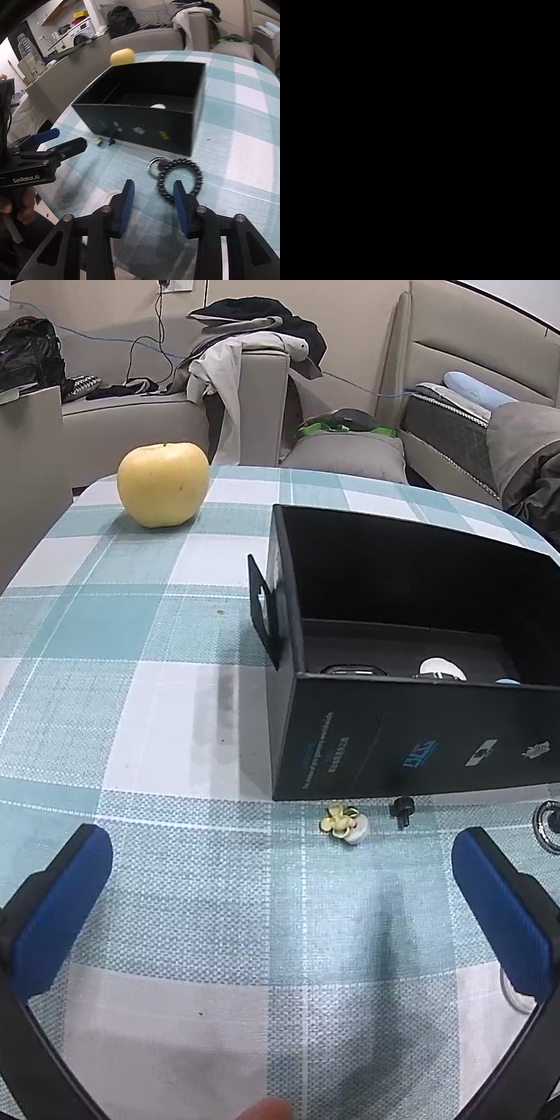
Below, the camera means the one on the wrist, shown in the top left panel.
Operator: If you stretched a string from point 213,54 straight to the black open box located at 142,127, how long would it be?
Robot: roughly 41.0 cm
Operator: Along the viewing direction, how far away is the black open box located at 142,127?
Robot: roughly 14.8 cm
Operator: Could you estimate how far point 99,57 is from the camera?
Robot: roughly 44.0 cm
